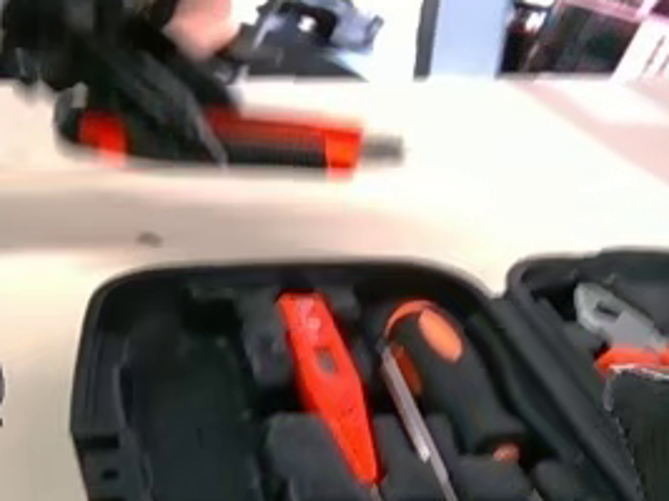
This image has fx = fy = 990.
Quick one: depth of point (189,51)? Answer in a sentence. Point (189,51) has a depth from the camera of 40.0 cm.
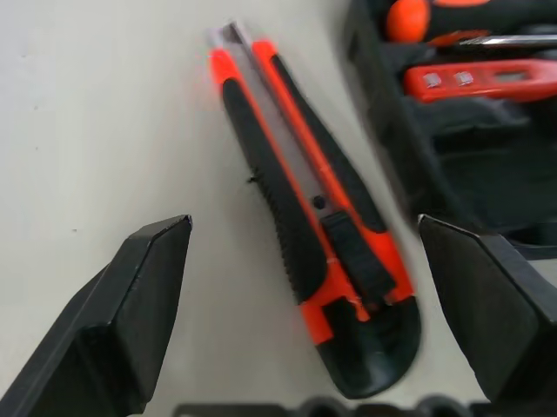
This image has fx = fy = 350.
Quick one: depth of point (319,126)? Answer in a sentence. Point (319,126) has a depth from the camera of 13.8 cm.
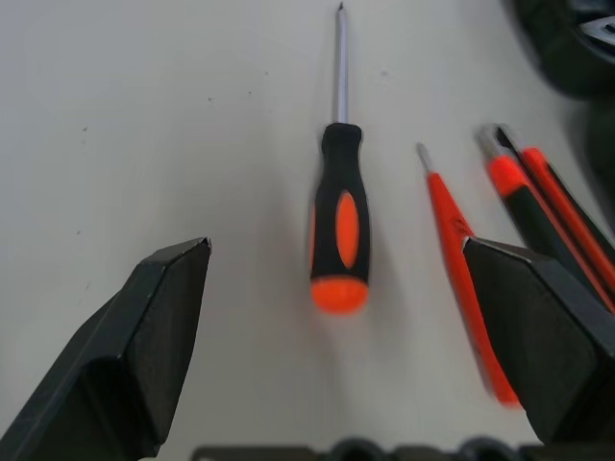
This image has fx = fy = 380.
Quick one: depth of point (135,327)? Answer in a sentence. Point (135,327) has a depth from the camera of 6.2 cm.
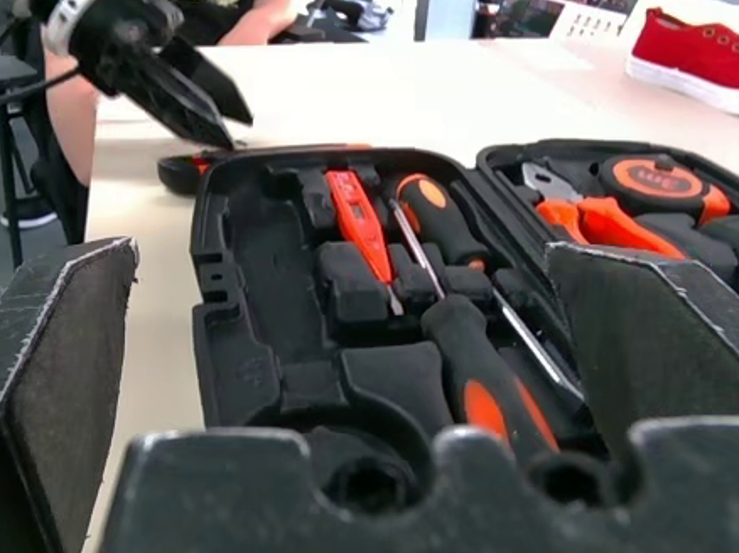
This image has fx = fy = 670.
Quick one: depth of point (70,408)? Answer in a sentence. Point (70,408) has a depth from the camera of 6.9 cm.
